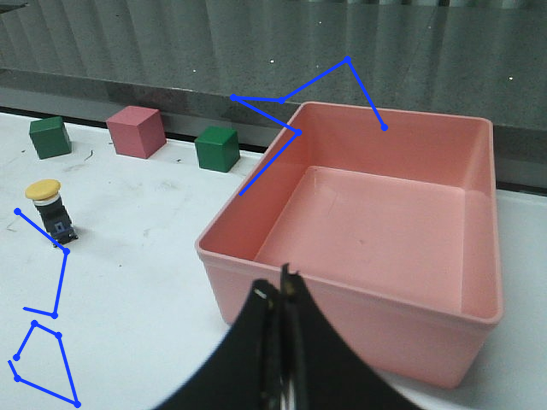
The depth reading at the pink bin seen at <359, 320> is 13.1 inches.
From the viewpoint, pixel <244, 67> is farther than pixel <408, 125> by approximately 6.9 inches.
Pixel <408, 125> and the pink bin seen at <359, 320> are 12.0 inches apart.
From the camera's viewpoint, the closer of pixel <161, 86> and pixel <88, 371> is pixel <88, 371>.
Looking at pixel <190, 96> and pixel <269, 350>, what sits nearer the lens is pixel <269, 350>.
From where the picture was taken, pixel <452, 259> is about 18.4 inches away.
